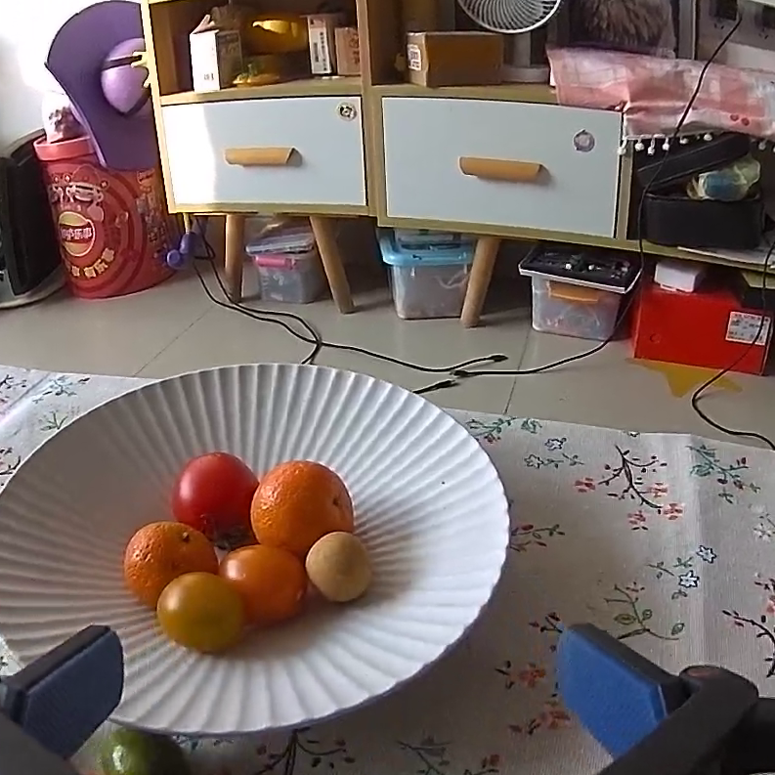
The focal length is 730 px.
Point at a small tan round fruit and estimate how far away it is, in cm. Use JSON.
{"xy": [336, 561], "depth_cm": 26.2}
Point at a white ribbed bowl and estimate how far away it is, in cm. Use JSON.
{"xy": [429, 499], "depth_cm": 29.8}
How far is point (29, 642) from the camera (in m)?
0.23
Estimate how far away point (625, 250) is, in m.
1.00
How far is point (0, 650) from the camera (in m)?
0.27
